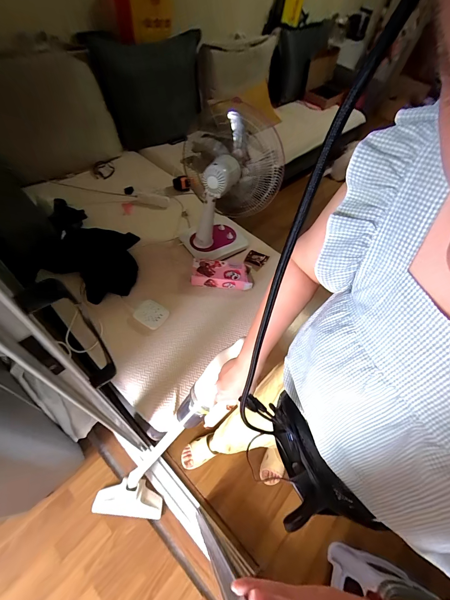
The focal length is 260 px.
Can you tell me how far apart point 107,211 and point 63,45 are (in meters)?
0.672

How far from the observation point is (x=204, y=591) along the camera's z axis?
97.7 cm

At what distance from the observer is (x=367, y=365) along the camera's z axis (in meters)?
0.281

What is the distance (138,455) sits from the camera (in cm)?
104.7

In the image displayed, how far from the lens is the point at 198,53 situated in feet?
5.945

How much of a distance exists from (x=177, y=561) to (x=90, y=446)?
562 mm

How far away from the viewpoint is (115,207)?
1399 millimetres

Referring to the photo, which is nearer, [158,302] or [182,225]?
[158,302]

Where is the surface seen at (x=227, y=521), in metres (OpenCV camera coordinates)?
(0.009, 0.914, 1.093)

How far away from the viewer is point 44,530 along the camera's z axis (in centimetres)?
98.8

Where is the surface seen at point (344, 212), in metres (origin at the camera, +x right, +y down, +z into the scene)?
(0.122, -0.089, 0.271)

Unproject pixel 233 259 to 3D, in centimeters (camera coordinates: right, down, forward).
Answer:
(3.9, -19.7, 128.4)

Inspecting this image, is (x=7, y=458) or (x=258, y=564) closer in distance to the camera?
(x=7, y=458)

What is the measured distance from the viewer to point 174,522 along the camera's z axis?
1065 millimetres

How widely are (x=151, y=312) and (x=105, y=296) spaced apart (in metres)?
0.236

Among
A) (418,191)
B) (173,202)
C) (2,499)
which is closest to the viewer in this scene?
(418,191)

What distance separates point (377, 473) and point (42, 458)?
0.910m

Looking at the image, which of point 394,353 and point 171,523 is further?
point 171,523

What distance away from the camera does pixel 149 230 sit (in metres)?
1.456

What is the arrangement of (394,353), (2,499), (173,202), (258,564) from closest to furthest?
1. (394,353)
2. (2,499)
3. (258,564)
4. (173,202)

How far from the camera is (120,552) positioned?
1005mm

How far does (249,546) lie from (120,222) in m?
1.592

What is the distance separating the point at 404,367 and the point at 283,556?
48.06 inches
